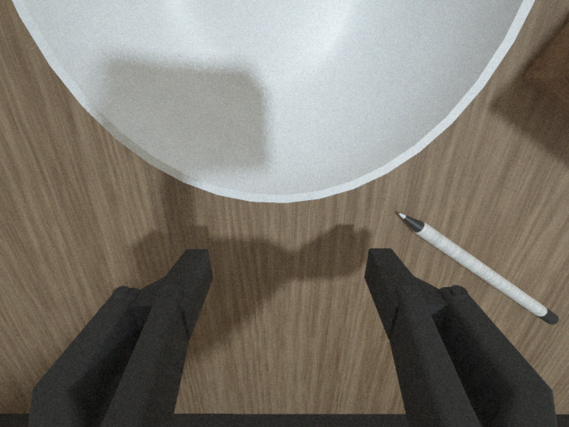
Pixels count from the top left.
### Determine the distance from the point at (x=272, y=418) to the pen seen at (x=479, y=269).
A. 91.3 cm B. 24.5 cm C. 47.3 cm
B.

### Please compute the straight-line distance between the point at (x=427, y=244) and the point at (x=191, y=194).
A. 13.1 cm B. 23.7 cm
A.

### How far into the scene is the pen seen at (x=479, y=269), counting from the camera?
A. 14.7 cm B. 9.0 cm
A.

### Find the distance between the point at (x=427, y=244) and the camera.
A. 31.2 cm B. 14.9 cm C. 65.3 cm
B.

